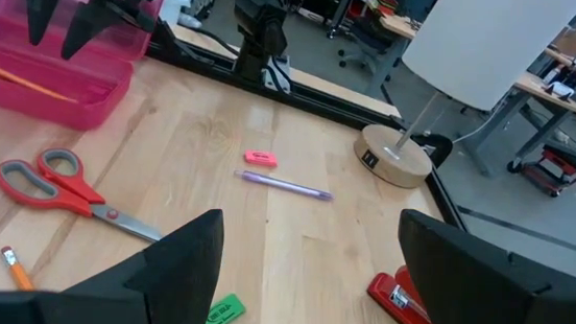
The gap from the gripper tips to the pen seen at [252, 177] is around 34cm.
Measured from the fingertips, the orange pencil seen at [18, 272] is 27cm away.
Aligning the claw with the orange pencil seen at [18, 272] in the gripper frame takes 21cm to the left and 11cm down.
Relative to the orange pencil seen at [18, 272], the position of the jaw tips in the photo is higher.
